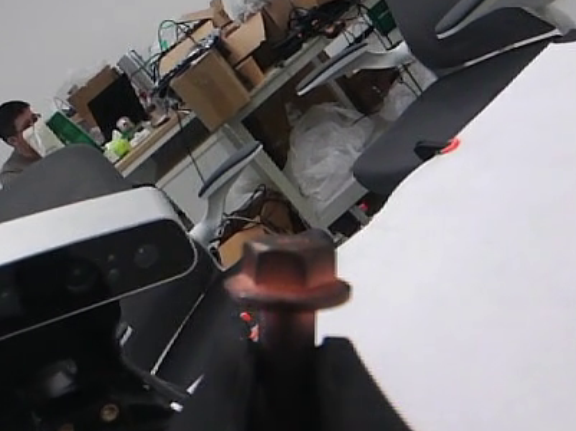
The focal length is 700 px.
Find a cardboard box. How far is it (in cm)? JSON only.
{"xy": [210, 86], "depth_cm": 241.1}
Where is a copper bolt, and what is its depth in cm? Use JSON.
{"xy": [286, 280], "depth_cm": 10.2}
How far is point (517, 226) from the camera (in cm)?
53.7
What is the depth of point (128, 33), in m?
3.563
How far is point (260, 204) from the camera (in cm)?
273.4
